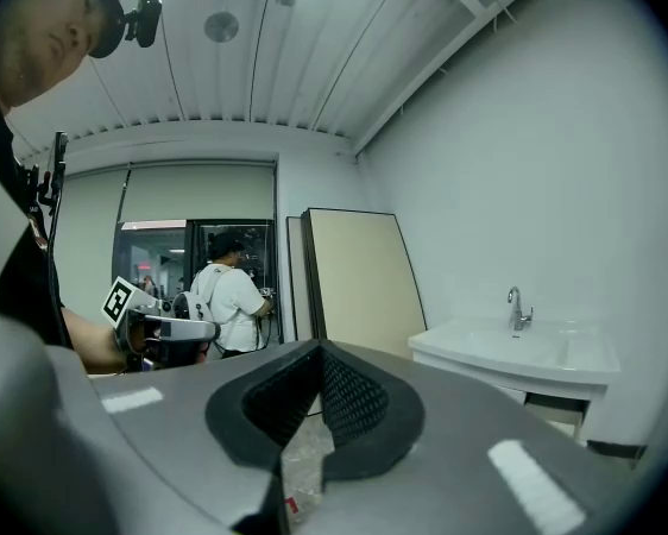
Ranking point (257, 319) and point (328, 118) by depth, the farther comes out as point (328, 118).
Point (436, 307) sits 1.42 meters from the camera.
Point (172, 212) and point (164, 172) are 0.53 meters apart.
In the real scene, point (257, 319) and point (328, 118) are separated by 2.19 meters, point to point.
